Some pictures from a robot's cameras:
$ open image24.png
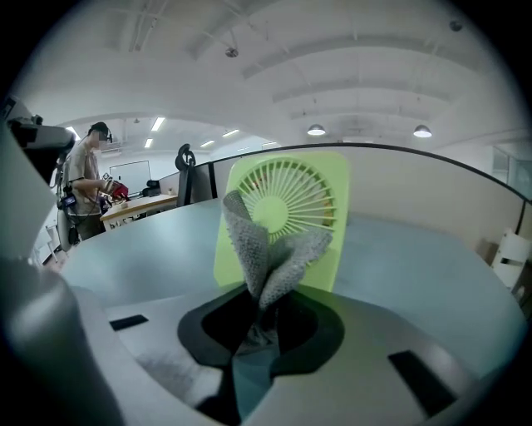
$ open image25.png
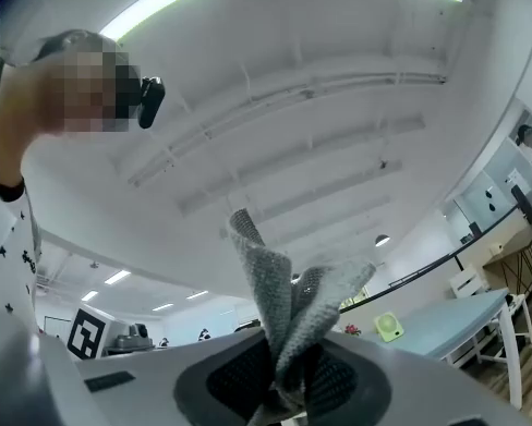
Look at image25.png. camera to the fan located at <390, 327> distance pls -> The photo places the fan located at <390, 327> at a depth of 61 cm.
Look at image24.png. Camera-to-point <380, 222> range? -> Measured from the camera, point <380, 222> is 32 cm away.
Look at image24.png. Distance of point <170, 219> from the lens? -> The distance from the camera to point <170, 219> is 43 cm.
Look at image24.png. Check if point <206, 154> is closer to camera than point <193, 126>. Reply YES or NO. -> NO.
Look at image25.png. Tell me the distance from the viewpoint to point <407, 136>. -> The distance between the lens and point <407, 136> is 287 cm.
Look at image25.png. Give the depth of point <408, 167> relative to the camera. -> As far as I can tell, point <408, 167> is 364 cm from the camera.
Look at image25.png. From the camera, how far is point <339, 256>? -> The camera's distance to point <339, 256> comes out to 673 cm.
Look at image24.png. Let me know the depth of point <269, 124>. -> Point <269, 124> appears at a camera distance of 380 cm.
